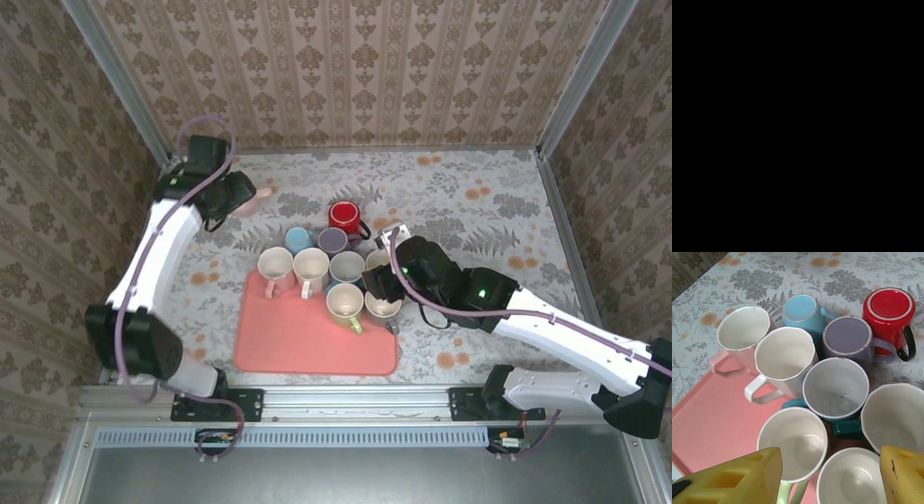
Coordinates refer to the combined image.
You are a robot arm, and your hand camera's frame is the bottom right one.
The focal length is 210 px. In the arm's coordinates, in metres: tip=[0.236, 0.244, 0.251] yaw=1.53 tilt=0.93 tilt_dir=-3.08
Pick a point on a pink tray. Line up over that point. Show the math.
Pink tray: at (701, 415)
Going straight down, the gripper lands at: (851, 475)
Error right in the image ≈ -0.267 m
Error up in the image ≈ 0.104 m
Image right, in the arm's axes = (cos(yaw), sin(yaw)) = (cos(1.53), sin(1.53)) = (0.041, 0.999)
Image up, in the arm's axes = (-sin(yaw), cos(yaw)) = (-0.999, 0.041)
Move = error right × image right + error up × image up = -0.267 × (0.041, 0.999) + 0.104 × (-0.999, 0.041) = (-0.115, -0.262) m
Target = tip + move = (0.236, 0.244) + (-0.115, -0.262) = (0.121, -0.018) m
Length of the move = √((-0.115)² + (-0.262)²) = 0.286 m
Lined up already (within 0.02 m)? 0.286 ≥ 0.02, so no
